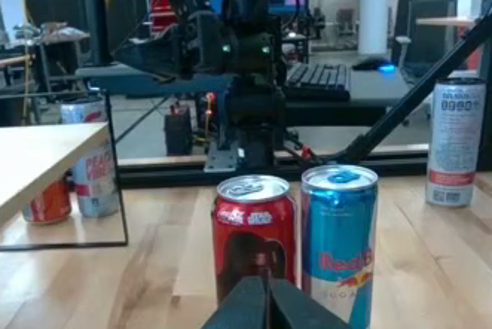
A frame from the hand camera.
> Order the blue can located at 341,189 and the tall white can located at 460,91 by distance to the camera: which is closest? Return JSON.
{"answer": "blue can"}
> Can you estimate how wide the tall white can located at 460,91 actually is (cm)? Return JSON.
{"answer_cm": 5.5}
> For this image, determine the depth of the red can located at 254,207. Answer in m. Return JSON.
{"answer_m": 0.336}
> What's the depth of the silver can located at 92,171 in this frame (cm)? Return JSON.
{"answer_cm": 61.7}
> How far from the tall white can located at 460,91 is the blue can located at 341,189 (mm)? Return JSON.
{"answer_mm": 337}
